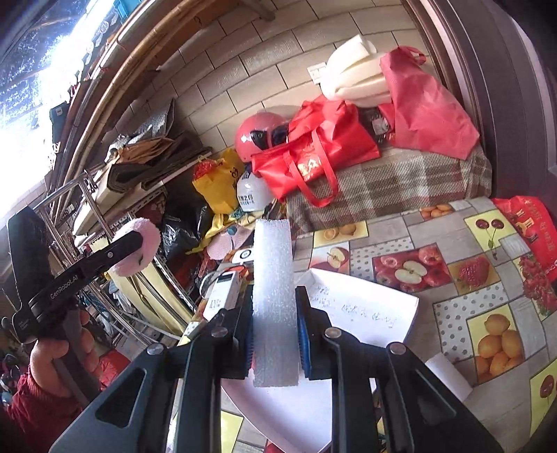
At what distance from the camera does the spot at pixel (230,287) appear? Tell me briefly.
Around 53.8 cm.
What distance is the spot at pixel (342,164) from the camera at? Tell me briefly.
I'd say 60.2 cm.
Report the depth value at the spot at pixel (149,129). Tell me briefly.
Roughly 77.5 cm.
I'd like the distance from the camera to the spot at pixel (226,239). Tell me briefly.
95.0 cm or so.
